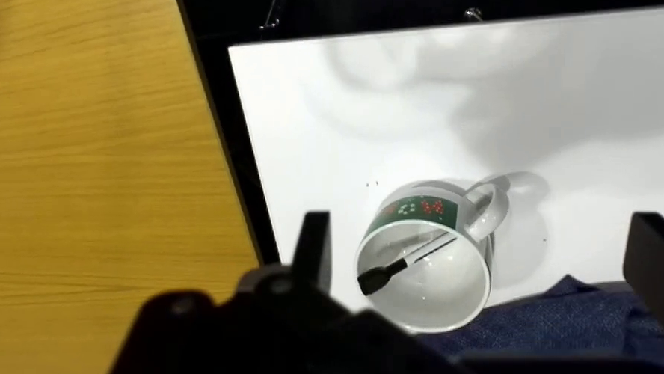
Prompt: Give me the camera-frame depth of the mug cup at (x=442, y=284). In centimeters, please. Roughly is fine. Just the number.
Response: 53

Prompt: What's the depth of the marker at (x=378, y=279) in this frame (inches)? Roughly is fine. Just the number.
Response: 19

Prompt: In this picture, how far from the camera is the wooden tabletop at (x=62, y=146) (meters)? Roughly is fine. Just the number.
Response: 0.63

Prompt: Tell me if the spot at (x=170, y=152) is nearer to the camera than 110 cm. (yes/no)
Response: yes

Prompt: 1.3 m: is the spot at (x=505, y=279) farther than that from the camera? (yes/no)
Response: no

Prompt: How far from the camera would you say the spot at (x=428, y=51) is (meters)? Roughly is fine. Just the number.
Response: 0.47

